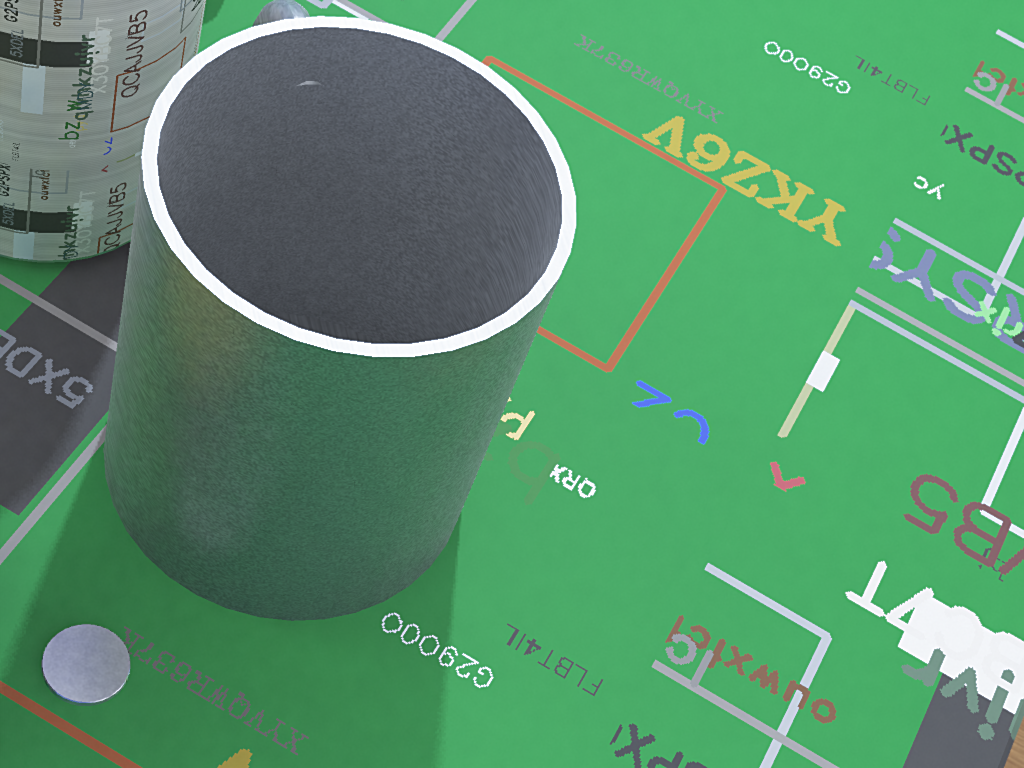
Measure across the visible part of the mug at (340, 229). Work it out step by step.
Physical size ≈ 14.3 cm
Endpoints: (189, 590), (423, 34)
Size in the image = √((423 - 189)² + (590 - 34)²) = 603 px
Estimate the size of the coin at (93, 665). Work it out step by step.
Physical size ≈ 2.0 cm
Endpoints: (41, 665), (130, 665)
Size in the image = 130 - 41 = 89 px
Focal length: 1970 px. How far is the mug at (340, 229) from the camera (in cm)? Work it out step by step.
Distance = focal length × physical size / size in the image = 1970 × 14.3 / 603 = 46.7 cm
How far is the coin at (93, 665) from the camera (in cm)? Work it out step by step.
Distance = focal length × physical size / size in the image = 1970 × 2.0 / 89 = 44.3 cm
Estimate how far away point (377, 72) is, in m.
0.445
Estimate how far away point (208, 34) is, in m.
0.575
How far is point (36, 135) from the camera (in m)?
0.470
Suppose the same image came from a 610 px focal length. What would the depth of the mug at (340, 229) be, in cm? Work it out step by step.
Distance = focal length × physical size / size in the image = 610 × 14.3 / 603 = 14.5 cm
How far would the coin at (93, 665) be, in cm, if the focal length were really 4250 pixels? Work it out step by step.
Distance = focal length × physical size / size in the image = 4250 × 2.0 / 89 = 95.5 cm
